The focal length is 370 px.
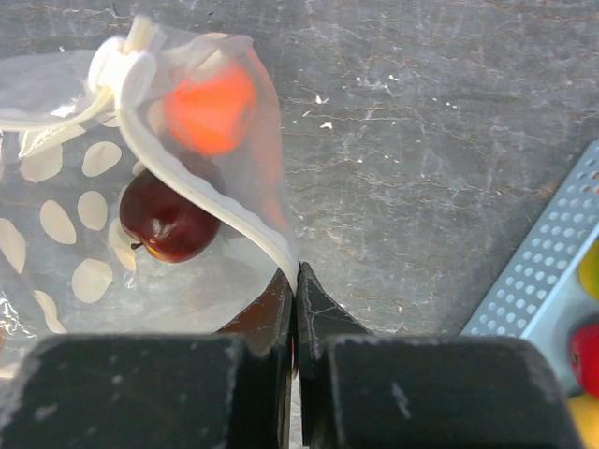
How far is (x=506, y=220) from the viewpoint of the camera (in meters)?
0.365

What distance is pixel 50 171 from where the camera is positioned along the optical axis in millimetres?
343

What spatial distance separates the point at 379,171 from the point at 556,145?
0.179 meters

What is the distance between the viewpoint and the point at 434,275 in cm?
37.0

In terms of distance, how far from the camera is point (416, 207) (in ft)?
1.183

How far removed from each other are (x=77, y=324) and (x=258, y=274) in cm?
18.9

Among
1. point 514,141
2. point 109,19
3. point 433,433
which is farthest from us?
point 514,141

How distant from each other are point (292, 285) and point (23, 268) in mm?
359

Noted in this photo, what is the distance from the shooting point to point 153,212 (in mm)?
272

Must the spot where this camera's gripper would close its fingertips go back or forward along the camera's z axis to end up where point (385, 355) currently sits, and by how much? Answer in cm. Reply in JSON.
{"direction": "back", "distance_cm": 11.6}

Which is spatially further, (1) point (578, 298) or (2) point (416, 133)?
(1) point (578, 298)

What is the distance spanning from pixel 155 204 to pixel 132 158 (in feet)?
0.312

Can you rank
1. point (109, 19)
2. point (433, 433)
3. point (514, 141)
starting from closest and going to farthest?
point (433, 433) → point (109, 19) → point (514, 141)

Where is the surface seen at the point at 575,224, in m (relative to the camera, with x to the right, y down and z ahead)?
(0.235, -0.001, 0.308)

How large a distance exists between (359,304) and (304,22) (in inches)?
10.86

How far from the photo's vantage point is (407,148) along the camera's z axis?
13.91 inches

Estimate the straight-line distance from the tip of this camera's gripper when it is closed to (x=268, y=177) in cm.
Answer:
20.1

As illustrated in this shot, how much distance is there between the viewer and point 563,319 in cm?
37.9

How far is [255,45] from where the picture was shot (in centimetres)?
33.7

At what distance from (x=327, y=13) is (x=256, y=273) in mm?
255

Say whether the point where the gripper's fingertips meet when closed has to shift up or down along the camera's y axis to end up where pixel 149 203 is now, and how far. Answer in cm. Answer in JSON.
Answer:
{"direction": "up", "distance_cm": 3.4}

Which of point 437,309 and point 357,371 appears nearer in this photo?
point 357,371

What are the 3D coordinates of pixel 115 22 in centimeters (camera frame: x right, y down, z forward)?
(-16.8, -18.5, 33.0)

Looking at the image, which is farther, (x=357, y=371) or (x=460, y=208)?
(x=460, y=208)

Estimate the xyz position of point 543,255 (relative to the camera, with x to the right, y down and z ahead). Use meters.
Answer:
(0.219, 0.027, 0.325)

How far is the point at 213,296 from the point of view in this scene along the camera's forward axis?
36.4 cm

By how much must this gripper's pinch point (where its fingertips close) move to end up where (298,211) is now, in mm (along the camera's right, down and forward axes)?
(1, -30, 207)
